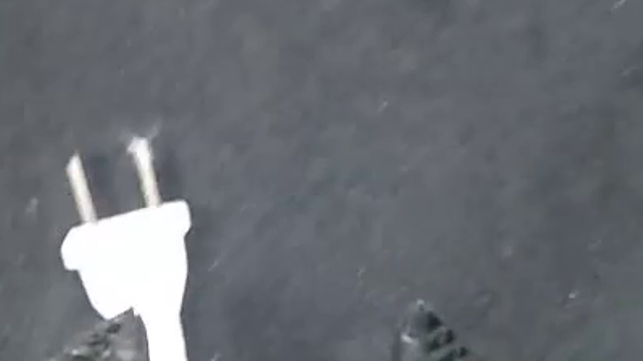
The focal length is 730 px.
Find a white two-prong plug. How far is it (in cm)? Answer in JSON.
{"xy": [128, 258], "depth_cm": 14.5}
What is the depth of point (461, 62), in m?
0.149
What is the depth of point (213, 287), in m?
0.152
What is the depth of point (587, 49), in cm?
15.2
